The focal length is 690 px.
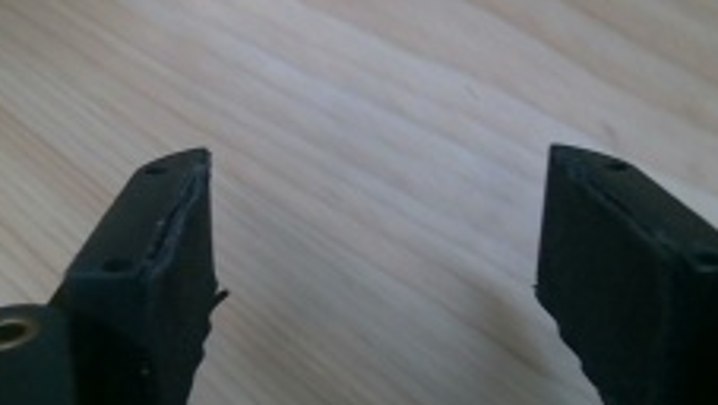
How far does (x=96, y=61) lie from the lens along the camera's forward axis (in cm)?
14.1

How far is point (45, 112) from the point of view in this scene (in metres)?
0.14

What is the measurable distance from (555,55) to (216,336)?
0.286ft

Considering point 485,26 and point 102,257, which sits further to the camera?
point 485,26

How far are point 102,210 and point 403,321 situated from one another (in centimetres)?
5.9

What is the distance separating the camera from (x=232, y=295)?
12.1cm

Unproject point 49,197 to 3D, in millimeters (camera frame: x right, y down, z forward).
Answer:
(-59, -1, 128)

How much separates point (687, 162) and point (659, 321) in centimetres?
7.2

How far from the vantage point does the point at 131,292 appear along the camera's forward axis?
0.213 feet

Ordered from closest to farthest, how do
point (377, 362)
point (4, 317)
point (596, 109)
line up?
point (4, 317), point (377, 362), point (596, 109)

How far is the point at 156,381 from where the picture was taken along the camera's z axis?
68 mm

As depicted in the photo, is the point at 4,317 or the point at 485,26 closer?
the point at 4,317

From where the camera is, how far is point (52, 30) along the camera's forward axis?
5.67 inches

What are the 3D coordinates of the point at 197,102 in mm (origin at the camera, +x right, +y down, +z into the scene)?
(-33, -20, 137)

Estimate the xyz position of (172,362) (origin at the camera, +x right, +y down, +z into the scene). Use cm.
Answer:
(-2.0, 1.7, 7.3)

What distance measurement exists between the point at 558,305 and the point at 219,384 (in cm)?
5.6

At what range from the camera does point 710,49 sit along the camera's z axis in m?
0.14

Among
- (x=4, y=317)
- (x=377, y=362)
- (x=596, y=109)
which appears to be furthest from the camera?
(x=596, y=109)

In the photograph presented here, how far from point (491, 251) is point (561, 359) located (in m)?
0.02

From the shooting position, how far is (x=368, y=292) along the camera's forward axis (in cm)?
12.2

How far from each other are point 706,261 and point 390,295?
6.0 cm

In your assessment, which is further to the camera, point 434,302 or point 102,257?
point 434,302

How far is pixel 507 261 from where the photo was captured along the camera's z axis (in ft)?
0.41
